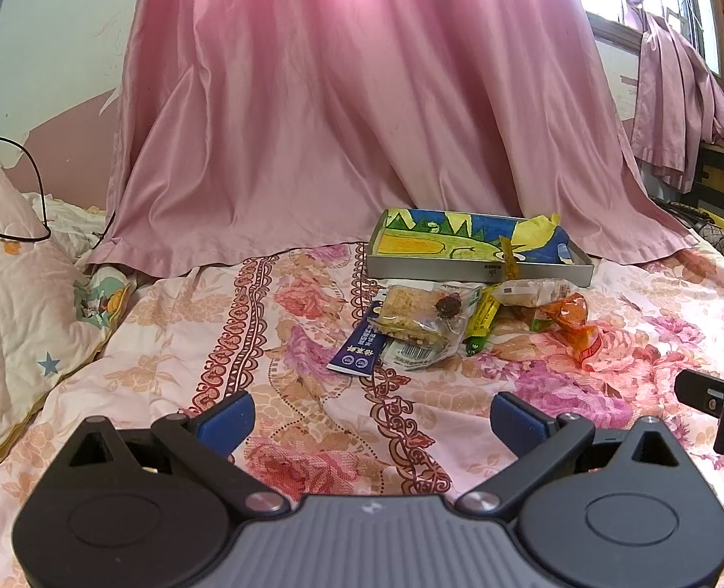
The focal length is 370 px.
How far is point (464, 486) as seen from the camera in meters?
0.239

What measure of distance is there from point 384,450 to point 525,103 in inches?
26.90

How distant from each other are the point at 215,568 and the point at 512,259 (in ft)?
1.558

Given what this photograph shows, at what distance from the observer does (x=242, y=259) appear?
0.598 m

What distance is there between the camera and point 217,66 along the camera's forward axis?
0.550 m

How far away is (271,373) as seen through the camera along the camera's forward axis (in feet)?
1.209

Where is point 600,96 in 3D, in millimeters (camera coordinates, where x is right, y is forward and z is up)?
(504, 583, 429)

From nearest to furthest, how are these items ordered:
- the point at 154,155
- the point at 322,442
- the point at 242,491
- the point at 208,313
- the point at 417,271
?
the point at 242,491
the point at 322,442
the point at 208,313
the point at 417,271
the point at 154,155

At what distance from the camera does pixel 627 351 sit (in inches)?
14.33

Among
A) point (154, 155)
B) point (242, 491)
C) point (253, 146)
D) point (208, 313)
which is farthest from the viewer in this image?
point (253, 146)

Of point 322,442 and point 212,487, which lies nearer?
point 212,487

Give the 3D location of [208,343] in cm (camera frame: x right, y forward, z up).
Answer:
(-18.1, 40.5, -5.7)

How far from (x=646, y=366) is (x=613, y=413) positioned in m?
0.131

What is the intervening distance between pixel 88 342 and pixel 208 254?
283mm

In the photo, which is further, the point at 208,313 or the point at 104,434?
the point at 208,313

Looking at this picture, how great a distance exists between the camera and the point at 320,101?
0.697 m

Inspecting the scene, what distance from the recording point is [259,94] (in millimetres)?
646

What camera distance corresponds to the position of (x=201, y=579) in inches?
1.46

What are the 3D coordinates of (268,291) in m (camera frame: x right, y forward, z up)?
(-0.134, 0.516, 0.004)

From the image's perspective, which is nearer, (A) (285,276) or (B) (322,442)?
(B) (322,442)

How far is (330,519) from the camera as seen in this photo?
54mm

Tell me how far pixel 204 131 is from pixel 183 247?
226mm

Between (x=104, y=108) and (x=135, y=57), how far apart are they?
0.334 meters
